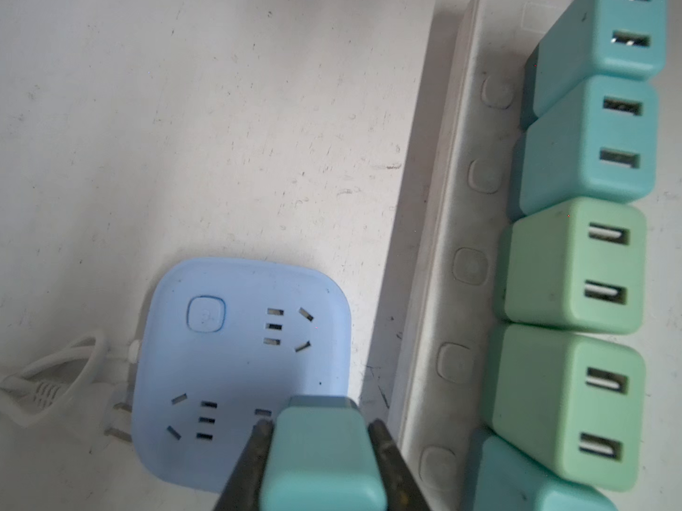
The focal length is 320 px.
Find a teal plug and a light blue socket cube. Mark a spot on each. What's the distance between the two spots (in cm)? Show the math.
Teal plug: at (608, 35), depth ≈ 11.1 cm
Light blue socket cube: at (586, 152), depth ≈ 10.6 cm
Difference in the image plane ≈ 4.2 cm
Depth difference = 11.1 - 10.6 = 0.5 cm
Straight-line distance = √(difference in the image plane² + depth difference²) = √(4.2² + 0.5²) = 4.2 cm
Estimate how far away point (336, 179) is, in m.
0.188
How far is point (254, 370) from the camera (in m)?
0.146
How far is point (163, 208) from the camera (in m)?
0.189
